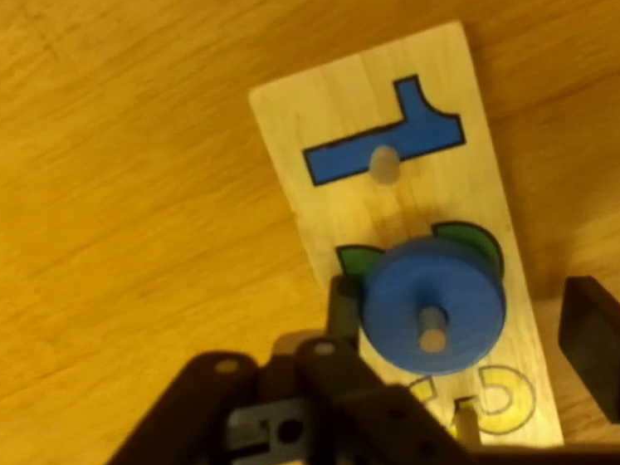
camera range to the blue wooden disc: 6 inches
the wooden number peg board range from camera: 6 inches
